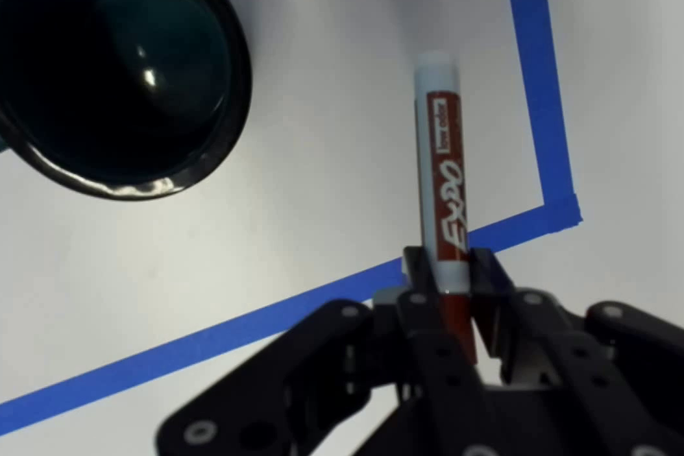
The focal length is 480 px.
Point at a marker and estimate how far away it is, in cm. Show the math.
Location: (443, 214)
Edge pixels: (420, 209), (464, 206)
Span in pixels = √((464 - 420)² + (209 - 206)²) = 44 px
Actual span ≈ 1.5 cm
Distance from the camera = focal length × actual span / span in pixels = 480 × 1.5 / 44 = 16.4 cm
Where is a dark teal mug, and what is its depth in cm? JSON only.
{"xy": [109, 71], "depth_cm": 25.6}
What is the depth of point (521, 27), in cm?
29.4
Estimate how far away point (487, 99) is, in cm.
30.7
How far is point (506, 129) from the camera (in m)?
0.318
